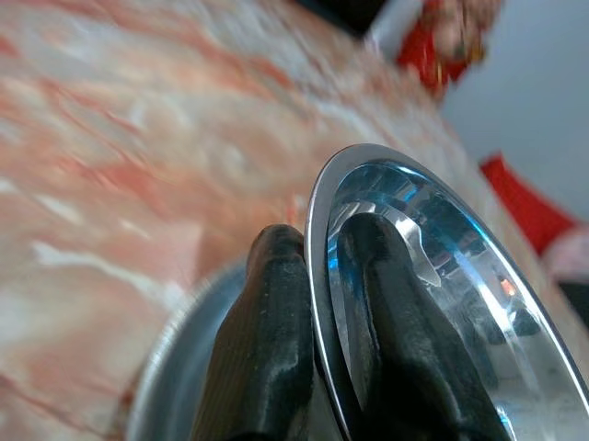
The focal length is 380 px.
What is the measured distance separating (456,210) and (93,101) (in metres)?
0.236

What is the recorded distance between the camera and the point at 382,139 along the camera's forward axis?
18.81 inches

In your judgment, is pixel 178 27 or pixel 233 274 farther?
pixel 178 27

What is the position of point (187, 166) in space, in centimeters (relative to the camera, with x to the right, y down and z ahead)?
(-7.4, -3.6, 25.2)

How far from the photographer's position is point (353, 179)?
0.131 meters

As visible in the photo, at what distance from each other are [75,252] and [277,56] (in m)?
0.383

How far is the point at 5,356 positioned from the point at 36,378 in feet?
0.047

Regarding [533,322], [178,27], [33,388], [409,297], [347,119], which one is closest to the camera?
[409,297]

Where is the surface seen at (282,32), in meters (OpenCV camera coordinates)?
(-0.019, -0.280, 0.550)

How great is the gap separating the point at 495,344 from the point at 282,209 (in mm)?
161

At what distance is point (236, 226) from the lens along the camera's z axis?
24.0cm

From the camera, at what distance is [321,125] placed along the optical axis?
405 mm

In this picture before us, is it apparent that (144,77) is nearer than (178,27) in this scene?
Yes

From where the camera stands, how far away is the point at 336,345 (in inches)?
2.76

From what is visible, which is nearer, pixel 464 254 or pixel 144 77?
pixel 464 254

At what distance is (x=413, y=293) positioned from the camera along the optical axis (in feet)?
0.219

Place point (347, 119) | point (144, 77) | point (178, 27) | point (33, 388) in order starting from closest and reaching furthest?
point (33, 388) → point (144, 77) → point (178, 27) → point (347, 119)

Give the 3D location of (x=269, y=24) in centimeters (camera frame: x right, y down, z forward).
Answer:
(-3.9, -28.9, 54.2)

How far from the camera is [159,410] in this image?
0.128 metres

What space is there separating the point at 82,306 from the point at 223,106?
21.7 cm

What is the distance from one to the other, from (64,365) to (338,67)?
551mm

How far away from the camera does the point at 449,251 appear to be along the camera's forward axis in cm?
18.6

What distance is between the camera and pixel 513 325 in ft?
0.577
